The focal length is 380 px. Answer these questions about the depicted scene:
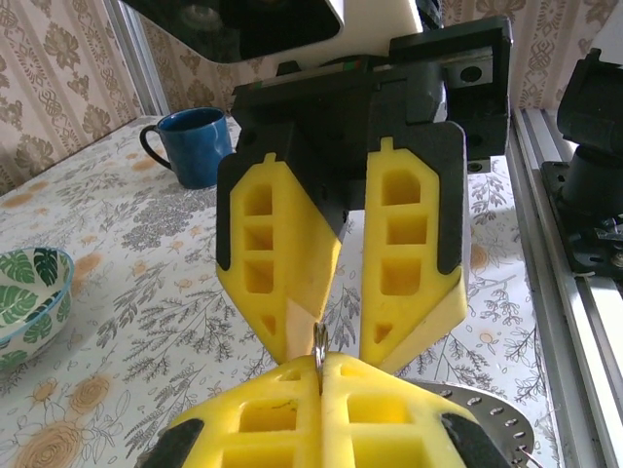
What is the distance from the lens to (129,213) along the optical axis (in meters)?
0.49

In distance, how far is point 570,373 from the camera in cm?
25.7

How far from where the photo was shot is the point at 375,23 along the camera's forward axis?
116mm

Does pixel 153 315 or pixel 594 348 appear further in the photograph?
pixel 153 315

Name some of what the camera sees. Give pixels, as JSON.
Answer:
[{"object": "thin wire keyring", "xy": [320, 343]}]

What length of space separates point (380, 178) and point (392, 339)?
0.141ft

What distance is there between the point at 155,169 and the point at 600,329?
0.58 meters

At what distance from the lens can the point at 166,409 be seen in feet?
0.87

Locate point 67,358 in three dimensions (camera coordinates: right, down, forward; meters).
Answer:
(-0.203, 0.101, 0.308)

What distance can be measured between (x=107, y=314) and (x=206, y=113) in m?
0.31

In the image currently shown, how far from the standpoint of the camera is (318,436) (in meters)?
0.06

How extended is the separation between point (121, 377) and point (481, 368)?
0.27 m

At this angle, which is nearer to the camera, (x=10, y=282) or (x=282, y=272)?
(x=282, y=272)

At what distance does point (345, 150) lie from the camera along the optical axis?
0.14 m

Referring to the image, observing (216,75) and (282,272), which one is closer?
(282,272)

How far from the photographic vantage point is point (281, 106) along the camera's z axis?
0.13 m

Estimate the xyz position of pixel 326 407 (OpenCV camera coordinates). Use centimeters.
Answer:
(0.2, 3.1, 6.7)

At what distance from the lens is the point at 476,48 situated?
11.1 cm
